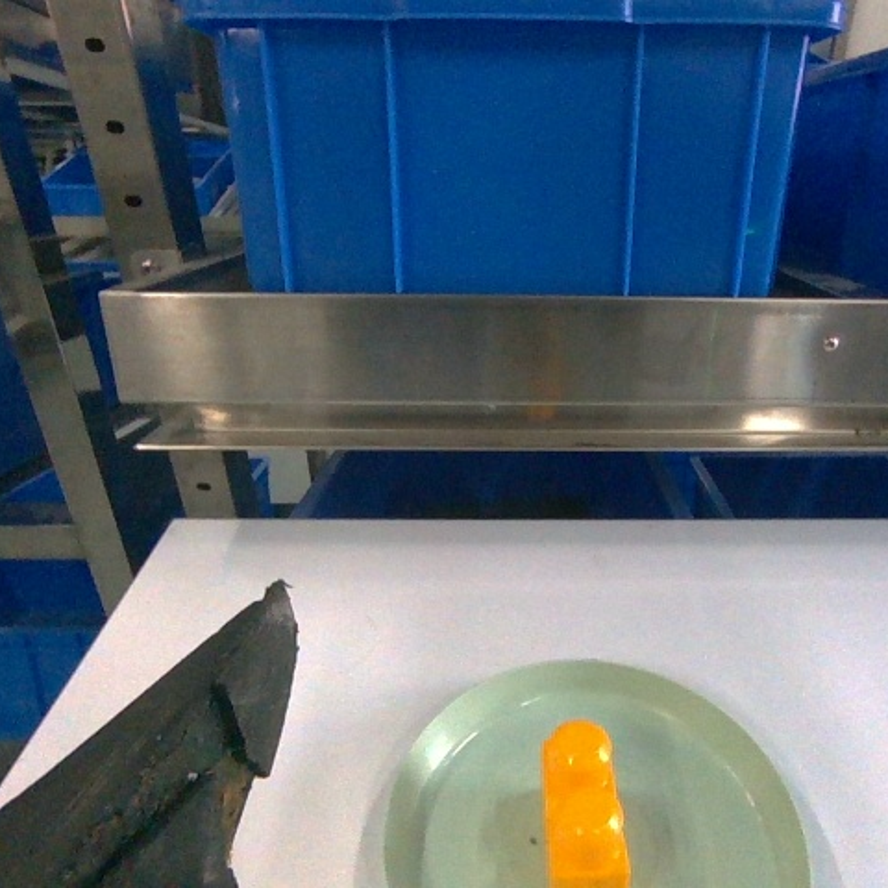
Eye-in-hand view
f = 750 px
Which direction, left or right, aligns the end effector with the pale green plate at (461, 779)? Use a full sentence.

In the photo, the pale green plate at (461, 779) is found to the left of the gripper.

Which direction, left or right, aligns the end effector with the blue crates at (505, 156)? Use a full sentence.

In the photo, the blue crates at (505, 156) is found to the left of the gripper.

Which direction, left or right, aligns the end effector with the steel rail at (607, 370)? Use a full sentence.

In the photo, the steel rail at (607, 370) is found to the right of the gripper.

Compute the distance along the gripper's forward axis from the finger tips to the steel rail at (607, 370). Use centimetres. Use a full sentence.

Only counting the approach direction, the steel rail at (607, 370) is forward of the fingertip plane by 34 cm.

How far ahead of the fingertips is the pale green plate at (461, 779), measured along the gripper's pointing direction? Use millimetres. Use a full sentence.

The remaining forward travel before the fingers are even with the pale green plate at (461, 779) is 155 mm.

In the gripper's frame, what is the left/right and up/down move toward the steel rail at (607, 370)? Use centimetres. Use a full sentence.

The sideways and vertical offset from the gripper's axis to the steel rail at (607, 370) is 4 cm right and 11 cm down.

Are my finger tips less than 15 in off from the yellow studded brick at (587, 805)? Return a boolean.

True

